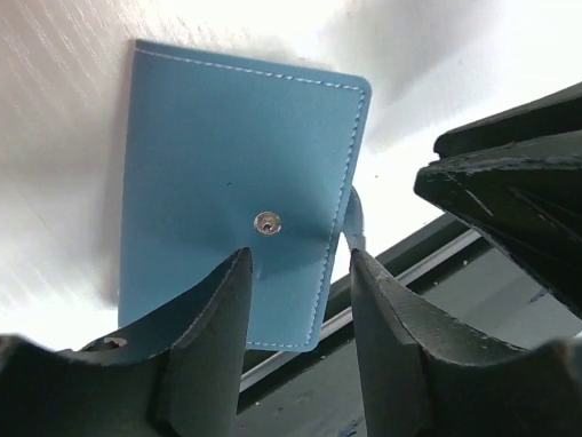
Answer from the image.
**I need the actual distance from the surface at (133, 351) to the surface at (507, 37), not the on-screen one. A rough figure will do.**
Approximately 20 centimeters

**Answer this for the image: the surface at (430, 225) closer to the camera than the surface at (237, 16)? Answer yes or no.**
No

**How far away from the viewer does the surface at (61, 341) sit? A rough figure will do.**
Approximately 18 centimeters

**Estimate the distance from the camera to the surface at (271, 379). A rough figure will do.**
Approximately 24 centimeters

**what depth is the surface at (507, 37) at
A rough figure will do.**
Approximately 19 centimeters

**What's farther from the viewpoint: the surface at (287, 55) or the surface at (133, 351)?**
The surface at (287, 55)

**If I drew a straight line from the surface at (237, 16) to the surface at (430, 225), how long would it be? A rough figure will do.**
Approximately 14 centimeters

